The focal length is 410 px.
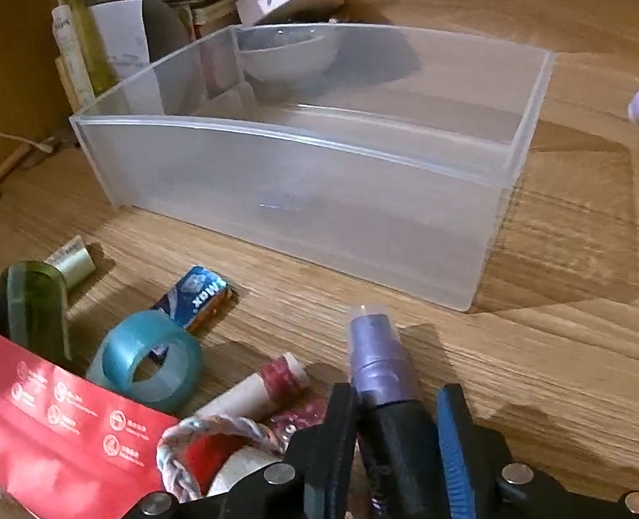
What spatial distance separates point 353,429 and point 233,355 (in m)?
0.088

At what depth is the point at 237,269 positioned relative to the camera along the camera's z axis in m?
0.206

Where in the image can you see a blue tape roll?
(151, 364)

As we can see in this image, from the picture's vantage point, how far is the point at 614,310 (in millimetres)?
149

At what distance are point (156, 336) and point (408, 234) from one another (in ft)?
0.329

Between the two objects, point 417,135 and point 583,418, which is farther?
point 417,135

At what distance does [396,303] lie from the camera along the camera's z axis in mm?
174

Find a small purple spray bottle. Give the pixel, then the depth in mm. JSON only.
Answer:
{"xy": [378, 348], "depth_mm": 142}

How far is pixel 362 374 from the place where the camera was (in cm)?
13.6

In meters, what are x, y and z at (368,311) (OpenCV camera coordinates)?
(0.021, 0.022, 0.174)

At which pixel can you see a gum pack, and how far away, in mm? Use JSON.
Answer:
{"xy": [200, 295], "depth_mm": 187}

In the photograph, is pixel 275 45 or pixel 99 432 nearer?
pixel 99 432

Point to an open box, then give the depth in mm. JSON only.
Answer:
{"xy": [296, 177], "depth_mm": 157}

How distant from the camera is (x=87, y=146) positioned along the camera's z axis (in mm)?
229

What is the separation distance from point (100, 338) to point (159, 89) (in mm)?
181

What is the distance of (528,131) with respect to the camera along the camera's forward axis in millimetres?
125

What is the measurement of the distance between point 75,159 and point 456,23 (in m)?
0.393

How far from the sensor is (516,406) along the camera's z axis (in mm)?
131

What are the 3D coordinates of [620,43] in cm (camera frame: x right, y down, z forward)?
(23.3, -19.0, 23.0)

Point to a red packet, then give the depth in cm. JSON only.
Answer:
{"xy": [59, 433], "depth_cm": 10.5}

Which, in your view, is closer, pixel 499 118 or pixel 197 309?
pixel 197 309

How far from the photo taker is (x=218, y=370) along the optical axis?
0.543 feet
